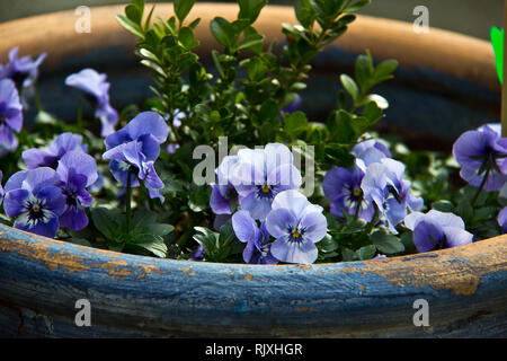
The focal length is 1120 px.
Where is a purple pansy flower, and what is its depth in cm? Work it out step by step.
Position in the image: (138, 151)
Endpoints: (134, 186), (143, 112)
Apparent span = √((143 - 134)² + (186 - 112)²) = 75 px
True span ≈ 4.8 cm
Distance from the camera = focal length × true span / apparent span = 1120 × 4.8 / 75 = 71.7 cm
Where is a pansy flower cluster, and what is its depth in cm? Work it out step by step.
Position in the image: (268, 205)
Endpoints: (236, 156), (305, 263)
Apparent span = √((305 - 236)² + (263 - 156)²) = 127 px
True span ≈ 8.1 cm
Distance from the camera = focal length × true span / apparent span = 1120 × 8.1 / 127 = 71.4 cm
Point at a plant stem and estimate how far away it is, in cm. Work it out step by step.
Position in the image: (129, 200)
Endpoints: (127, 231), (130, 169)
Apparent span = √((130 - 127)² + (231 - 169)²) = 62 px
True span ≈ 4.0 cm
Distance from the camera = focal length × true span / apparent span = 1120 × 4.0 / 62 = 72.3 cm
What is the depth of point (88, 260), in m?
0.63
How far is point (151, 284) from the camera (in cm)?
62.0
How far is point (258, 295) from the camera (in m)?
0.62
